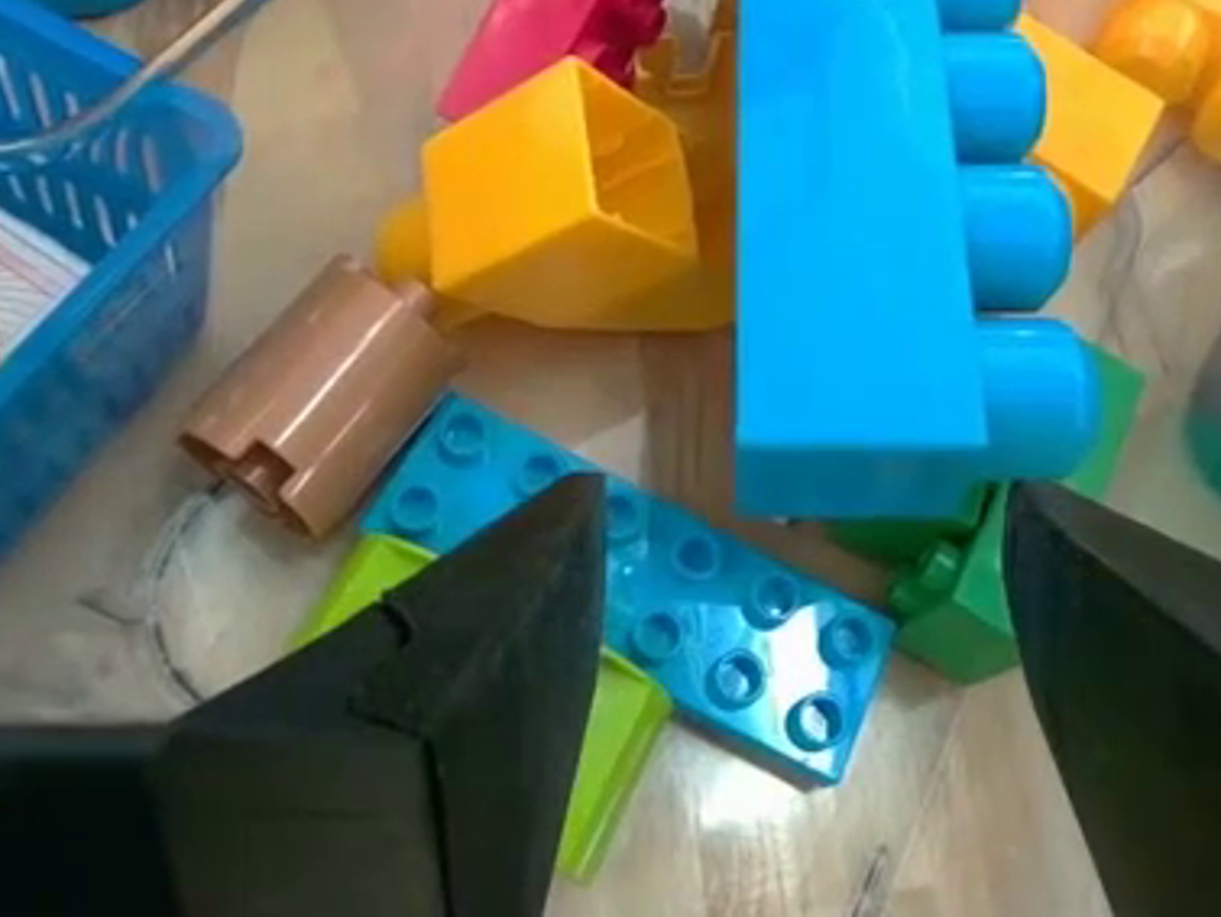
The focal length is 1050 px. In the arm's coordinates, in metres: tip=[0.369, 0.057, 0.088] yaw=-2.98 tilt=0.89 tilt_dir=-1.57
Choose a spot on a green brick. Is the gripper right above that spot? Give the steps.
Green brick: at (633, 708)
Spot straight below the gripper: (672, 687)
Error right in the picture ≈ -0.008 m
Error up in the picture ≈ -0.005 m
Picture right, in the arm's axes = (cos(yaw), sin(yaw)) = (cos(-2.98), sin(-2.98)) = (-0.987, -0.161)
Picture up, in the arm's axes = (-sin(yaw), cos(yaw)) = (0.161, -0.987)
Move = error right × picture right + error up × picture up = -0.008 × (-0.987, -0.161) + (-0.005) × (0.161, -0.987) = (0.007, 0.006) m
New position = tip + move = (0.369, 0.057) + (0.007, 0.006) = (0.376, 0.063) m
Distance to move = √(0.007² + 0.006²) = 0.009 m
Lined up (within 0.02 m)? 0.009 < 0.02, so yes
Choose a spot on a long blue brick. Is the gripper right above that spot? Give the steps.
Long blue brick: at (914, 396)
Spot straight below the gripper: (672, 687)
Error right in the picture ≈ 0.028 m
Error up in the picture ≈ 0.034 m
Picture right, in the arm's axes = (cos(yaw), sin(yaw)) = (cos(-2.98), sin(-2.98)) = (-0.987, -0.161)
Picture up, in the arm's axes = (-sin(yaw), cos(yaw)) = (0.161, -0.987)
Move = error right × picture right + error up × picture up = 0.028 × (-0.987, -0.161) + 0.034 × (0.161, -0.987) = (-0.022, -0.038) m
New position = tip + move = (0.369, 0.057) + (-0.022, -0.038) = (0.347, 0.019) m
Distance to move = √((-0.022)² + (-0.038)²) = 0.044 m
Lined up (within 0.02 m)? 0.044 ≥ 0.02, so no
